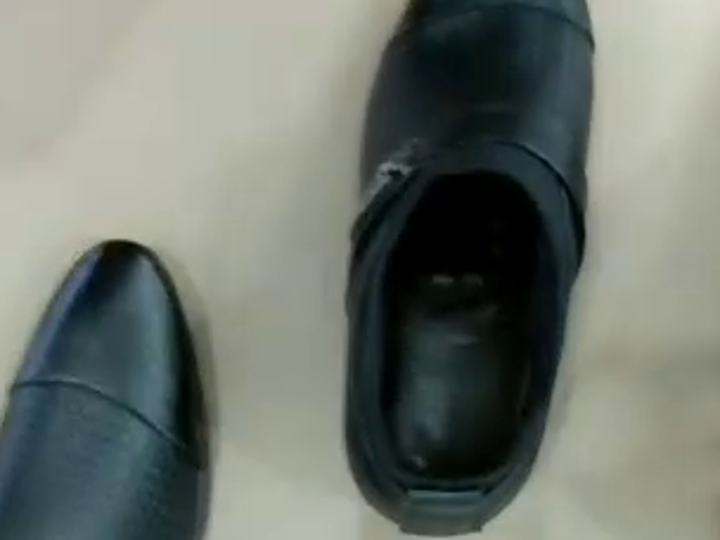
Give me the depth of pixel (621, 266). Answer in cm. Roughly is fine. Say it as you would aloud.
Thirty-five centimetres.
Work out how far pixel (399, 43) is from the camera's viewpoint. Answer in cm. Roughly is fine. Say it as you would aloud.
Thirty-five centimetres.
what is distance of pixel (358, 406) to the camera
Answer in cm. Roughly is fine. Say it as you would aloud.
Twenty-seven centimetres.
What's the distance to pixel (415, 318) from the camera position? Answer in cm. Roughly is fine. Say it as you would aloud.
Thirty centimetres.
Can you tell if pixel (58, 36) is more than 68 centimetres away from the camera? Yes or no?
No.
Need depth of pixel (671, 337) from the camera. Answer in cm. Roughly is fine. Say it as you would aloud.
Thirty-five centimetres.
